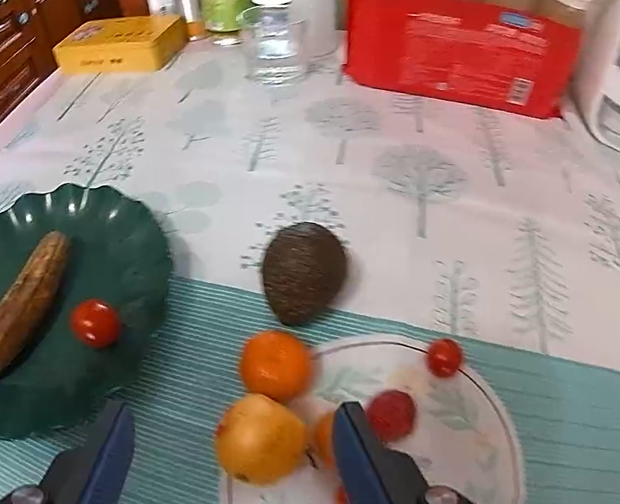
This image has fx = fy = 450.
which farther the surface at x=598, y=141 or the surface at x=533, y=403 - the surface at x=598, y=141
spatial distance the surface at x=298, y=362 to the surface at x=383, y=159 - 249 millimeters
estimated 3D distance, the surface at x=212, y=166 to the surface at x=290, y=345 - 225 millimeters
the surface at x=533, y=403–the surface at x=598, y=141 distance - 406 millimeters
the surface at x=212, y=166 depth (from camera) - 424 millimeters
